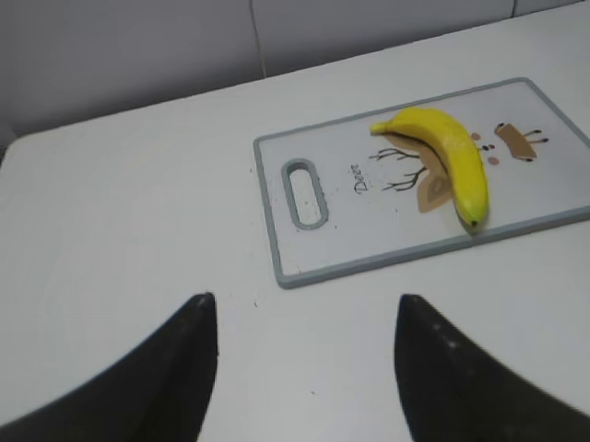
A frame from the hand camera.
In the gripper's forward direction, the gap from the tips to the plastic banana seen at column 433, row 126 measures 38.8 cm.
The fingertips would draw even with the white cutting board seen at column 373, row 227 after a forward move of 31.4 cm.
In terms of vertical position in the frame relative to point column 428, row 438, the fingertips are further up.
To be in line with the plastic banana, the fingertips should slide 14.2 cm to the right.
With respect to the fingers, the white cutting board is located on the right.
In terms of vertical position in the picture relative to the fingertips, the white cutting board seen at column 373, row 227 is further up.
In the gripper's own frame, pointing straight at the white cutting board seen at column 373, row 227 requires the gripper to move down.
